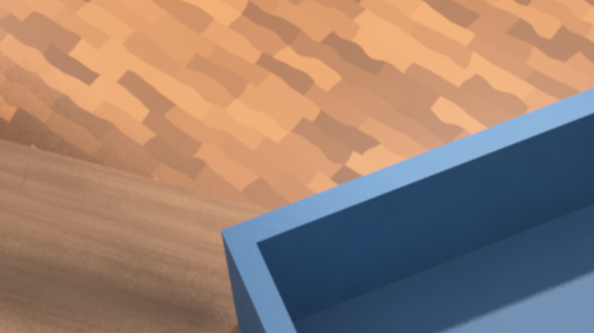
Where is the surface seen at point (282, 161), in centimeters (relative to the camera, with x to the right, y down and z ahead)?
(-0.6, -0.2, 59.5)

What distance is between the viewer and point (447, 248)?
557mm

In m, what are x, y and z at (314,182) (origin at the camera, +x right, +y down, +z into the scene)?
(0.007, 0.006, 0.590)

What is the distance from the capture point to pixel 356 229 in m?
0.514

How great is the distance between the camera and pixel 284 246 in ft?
1.650

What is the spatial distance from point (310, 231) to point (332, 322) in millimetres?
66

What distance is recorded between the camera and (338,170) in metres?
0.592

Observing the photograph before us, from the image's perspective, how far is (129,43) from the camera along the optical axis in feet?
2.057

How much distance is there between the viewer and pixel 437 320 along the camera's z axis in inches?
21.84

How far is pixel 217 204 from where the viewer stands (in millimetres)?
586

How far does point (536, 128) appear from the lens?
0.510 meters

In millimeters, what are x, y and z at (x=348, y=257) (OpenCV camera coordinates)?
(18, 32, 530)

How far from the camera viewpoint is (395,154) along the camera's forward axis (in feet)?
1.951
